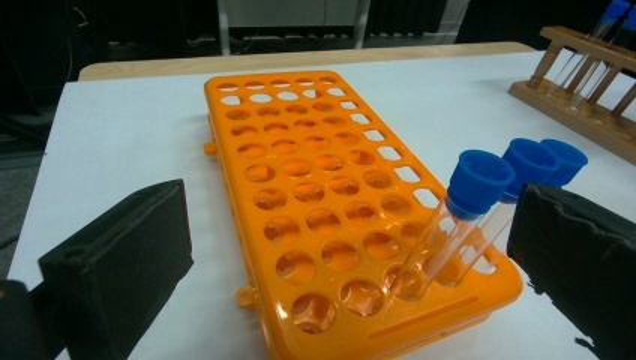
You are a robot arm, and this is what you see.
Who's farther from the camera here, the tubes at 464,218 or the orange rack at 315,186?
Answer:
The orange rack.
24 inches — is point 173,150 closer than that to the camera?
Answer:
Yes.
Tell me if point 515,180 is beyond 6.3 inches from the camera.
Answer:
No.
